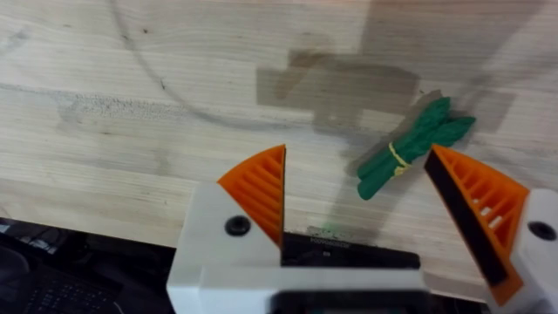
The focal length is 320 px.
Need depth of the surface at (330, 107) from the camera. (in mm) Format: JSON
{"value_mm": 220}
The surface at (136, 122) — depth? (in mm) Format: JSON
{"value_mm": 261}
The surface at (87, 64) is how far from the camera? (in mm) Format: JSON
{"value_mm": 237}
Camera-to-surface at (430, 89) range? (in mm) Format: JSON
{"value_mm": 199}
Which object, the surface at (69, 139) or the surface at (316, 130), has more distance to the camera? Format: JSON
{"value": "surface at (69, 139)"}
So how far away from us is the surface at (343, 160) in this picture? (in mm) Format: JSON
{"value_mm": 243}
